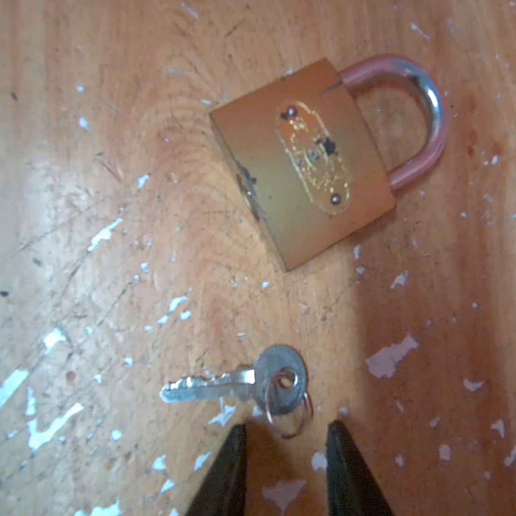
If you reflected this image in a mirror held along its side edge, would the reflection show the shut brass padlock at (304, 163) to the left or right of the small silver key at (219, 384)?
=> left
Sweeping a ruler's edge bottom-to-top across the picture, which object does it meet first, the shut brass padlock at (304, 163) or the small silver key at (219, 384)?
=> the small silver key
